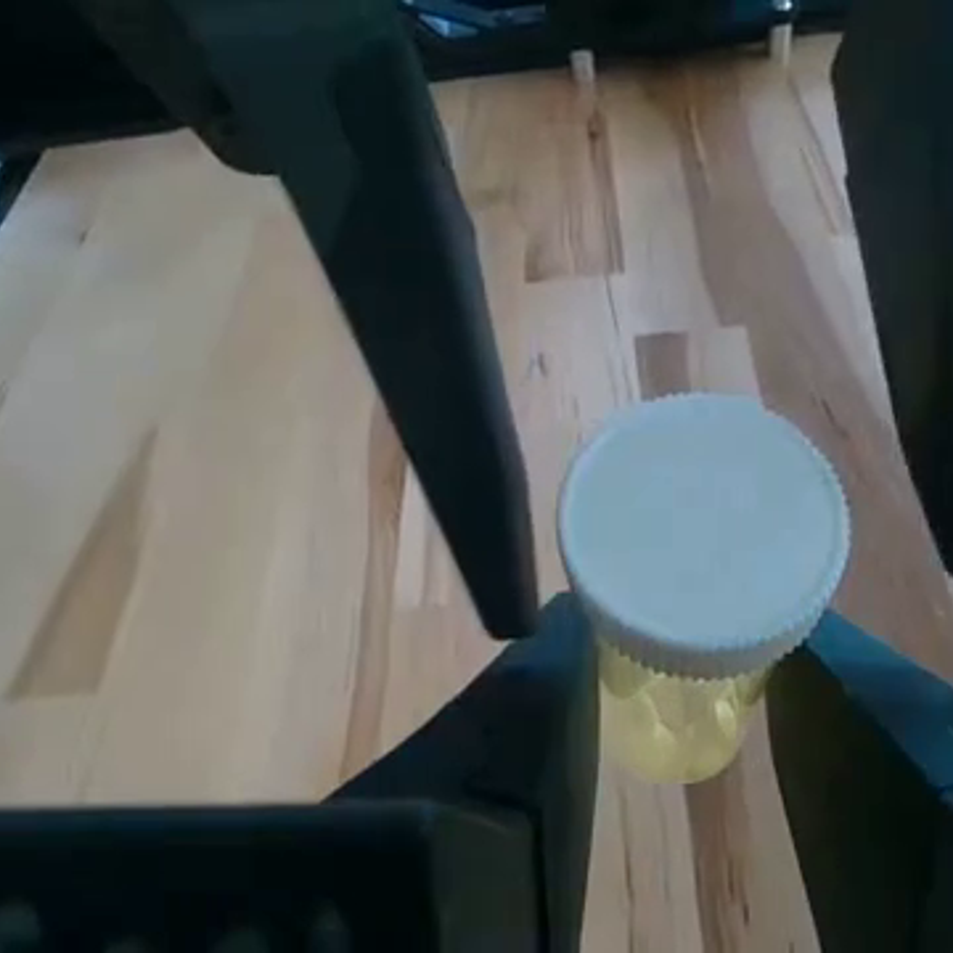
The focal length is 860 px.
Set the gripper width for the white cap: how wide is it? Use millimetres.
About 24 mm
